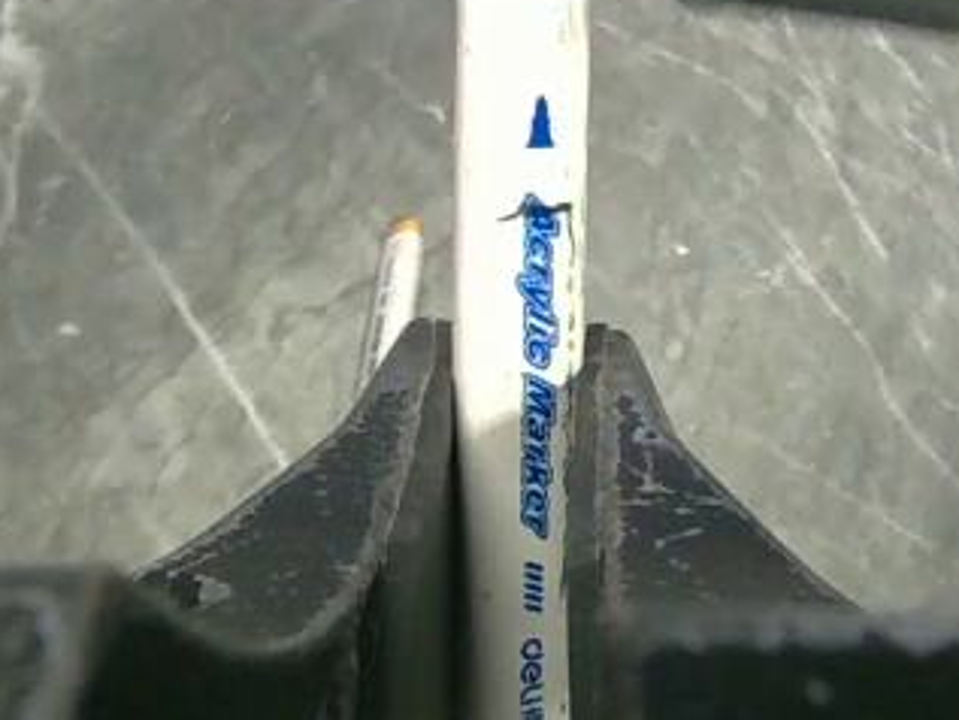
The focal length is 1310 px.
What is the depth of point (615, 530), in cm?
8.6
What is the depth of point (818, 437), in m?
0.47
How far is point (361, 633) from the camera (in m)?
0.07
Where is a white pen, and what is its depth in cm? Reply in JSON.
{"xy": [524, 62], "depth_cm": 11.7}
